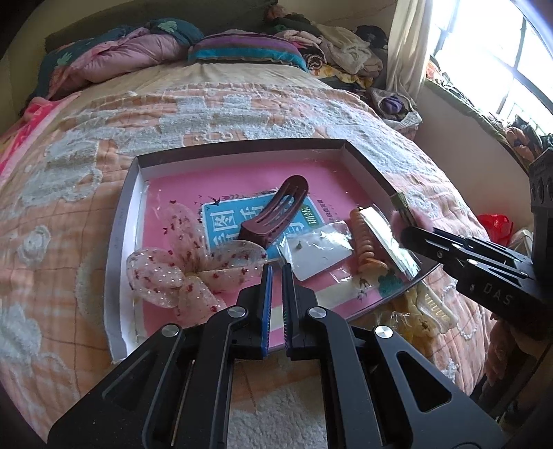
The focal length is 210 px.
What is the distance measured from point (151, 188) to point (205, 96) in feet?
1.127

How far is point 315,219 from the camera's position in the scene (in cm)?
22.8

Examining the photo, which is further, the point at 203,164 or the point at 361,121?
the point at 361,121

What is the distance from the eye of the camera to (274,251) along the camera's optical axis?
19.4 cm

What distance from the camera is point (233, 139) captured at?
32.6cm

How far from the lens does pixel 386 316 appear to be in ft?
0.565

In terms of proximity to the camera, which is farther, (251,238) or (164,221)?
(164,221)

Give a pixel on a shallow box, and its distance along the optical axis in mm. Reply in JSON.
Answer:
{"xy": [124, 211], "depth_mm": 170}

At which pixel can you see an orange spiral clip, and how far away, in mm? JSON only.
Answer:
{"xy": [366, 242], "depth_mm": 198}

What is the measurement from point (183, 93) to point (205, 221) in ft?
1.417

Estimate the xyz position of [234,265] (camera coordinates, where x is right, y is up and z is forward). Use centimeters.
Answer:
(-3.2, -3.5, 15.7)

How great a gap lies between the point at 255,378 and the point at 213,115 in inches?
16.34

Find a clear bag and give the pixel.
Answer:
(321, 252)

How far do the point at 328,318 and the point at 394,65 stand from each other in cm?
192.7

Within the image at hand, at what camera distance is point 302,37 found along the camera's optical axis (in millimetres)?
1084

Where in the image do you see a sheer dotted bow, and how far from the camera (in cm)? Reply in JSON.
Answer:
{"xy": [187, 269], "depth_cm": 14.9}

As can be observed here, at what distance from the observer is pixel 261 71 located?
0.724 m

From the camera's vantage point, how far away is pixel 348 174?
0.297 meters

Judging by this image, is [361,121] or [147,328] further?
[361,121]

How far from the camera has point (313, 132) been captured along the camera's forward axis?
38.6 cm

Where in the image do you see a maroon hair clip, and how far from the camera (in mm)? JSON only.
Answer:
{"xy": [277, 214], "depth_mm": 212}

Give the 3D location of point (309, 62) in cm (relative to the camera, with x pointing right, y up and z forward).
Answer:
(23.1, 109.5, 117.3)
